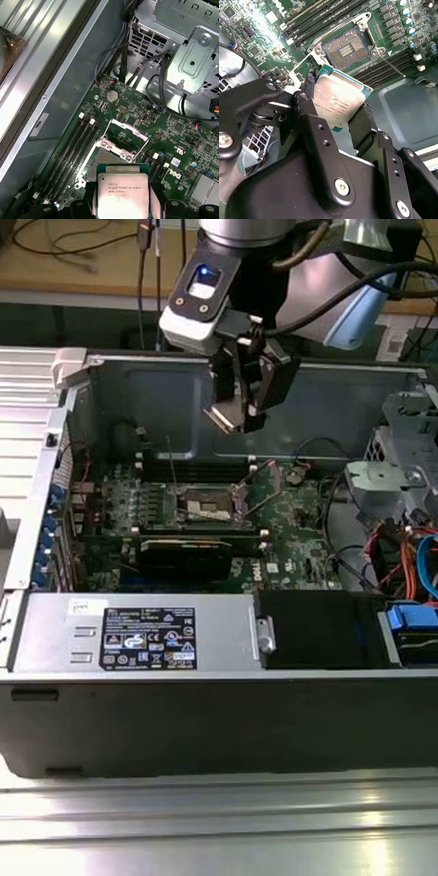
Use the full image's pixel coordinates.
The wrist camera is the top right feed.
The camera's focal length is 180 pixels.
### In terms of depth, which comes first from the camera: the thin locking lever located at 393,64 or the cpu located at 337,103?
the cpu

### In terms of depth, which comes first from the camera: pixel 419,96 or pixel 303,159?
pixel 303,159

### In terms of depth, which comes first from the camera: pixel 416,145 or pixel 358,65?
pixel 416,145

